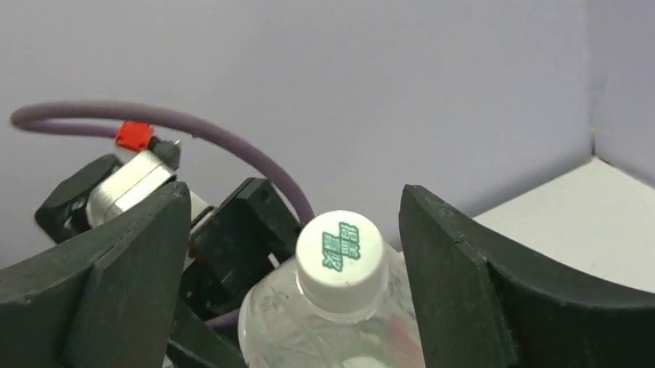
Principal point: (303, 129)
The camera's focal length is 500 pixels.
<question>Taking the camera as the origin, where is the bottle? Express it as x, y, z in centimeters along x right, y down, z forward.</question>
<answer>(0.8, 7.5, 18.6)</answer>
